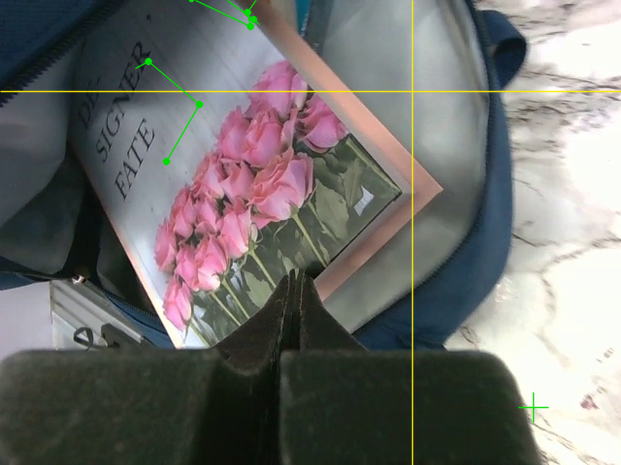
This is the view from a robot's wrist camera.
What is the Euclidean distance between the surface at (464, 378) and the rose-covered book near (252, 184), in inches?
7 in

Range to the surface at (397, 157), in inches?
6 in

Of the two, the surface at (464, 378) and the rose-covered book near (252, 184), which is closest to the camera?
the surface at (464, 378)

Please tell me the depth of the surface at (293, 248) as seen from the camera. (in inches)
7 in

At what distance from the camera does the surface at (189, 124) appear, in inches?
8 in

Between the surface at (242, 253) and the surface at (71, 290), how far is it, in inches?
22 in

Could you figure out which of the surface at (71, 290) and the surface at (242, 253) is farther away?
the surface at (71, 290)

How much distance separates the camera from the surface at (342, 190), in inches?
6 in

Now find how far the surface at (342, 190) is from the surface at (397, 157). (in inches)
1 in

